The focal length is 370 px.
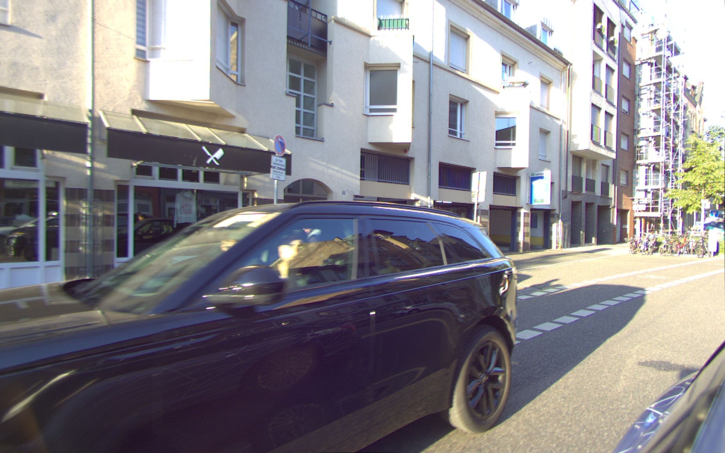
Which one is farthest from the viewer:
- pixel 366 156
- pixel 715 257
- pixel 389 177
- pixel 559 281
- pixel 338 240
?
pixel 715 257

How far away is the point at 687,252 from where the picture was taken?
18978 mm

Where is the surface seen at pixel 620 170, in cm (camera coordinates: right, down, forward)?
(1985, -373, 2824)

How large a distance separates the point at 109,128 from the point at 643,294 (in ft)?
38.9

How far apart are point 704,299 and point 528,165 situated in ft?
41.2

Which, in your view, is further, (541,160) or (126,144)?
(541,160)

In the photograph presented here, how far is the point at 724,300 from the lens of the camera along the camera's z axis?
751 centimetres

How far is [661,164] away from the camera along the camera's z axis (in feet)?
102

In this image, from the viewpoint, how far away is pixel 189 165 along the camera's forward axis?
8396 mm

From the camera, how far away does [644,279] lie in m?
10.3

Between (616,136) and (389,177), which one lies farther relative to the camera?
(616,136)

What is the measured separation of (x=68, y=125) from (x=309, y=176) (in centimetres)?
580

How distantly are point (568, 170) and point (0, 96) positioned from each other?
24641 mm

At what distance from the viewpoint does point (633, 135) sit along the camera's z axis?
1187 inches

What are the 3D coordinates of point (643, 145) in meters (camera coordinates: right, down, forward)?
(23.06, -5.99, 30.26)

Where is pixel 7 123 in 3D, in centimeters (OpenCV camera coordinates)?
(-546, -149, 584)

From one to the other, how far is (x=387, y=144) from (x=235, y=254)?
10604 millimetres

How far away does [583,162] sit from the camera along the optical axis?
79.2ft

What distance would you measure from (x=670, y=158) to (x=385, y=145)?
35746mm

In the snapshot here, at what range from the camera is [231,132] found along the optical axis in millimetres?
9338

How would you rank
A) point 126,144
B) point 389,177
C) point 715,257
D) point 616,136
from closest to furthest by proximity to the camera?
point 126,144, point 389,177, point 715,257, point 616,136

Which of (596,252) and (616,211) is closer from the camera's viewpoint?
(596,252)

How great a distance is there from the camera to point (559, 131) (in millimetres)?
21449
